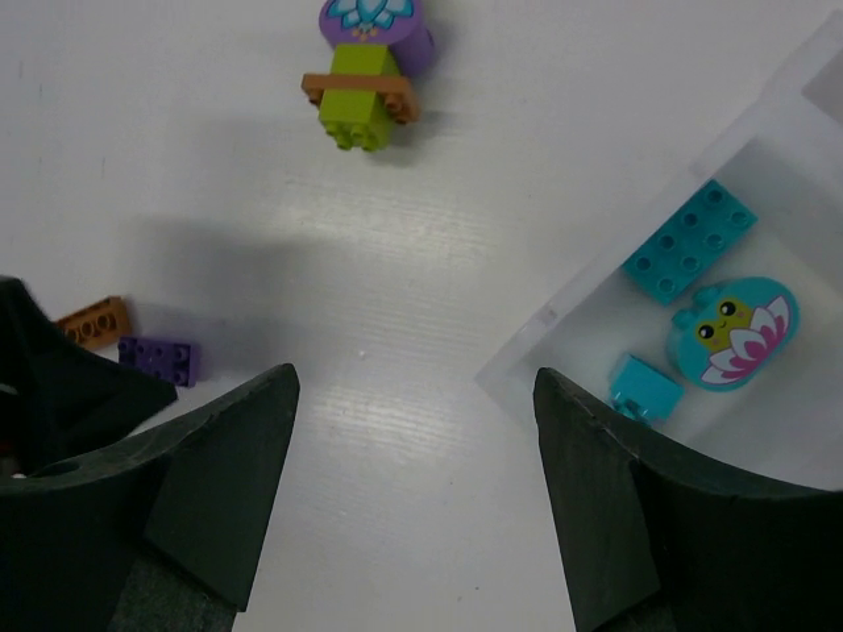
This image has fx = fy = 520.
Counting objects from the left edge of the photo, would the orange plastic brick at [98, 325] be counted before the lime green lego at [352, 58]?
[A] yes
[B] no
A
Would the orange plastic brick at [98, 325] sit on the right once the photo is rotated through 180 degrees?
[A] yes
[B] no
A
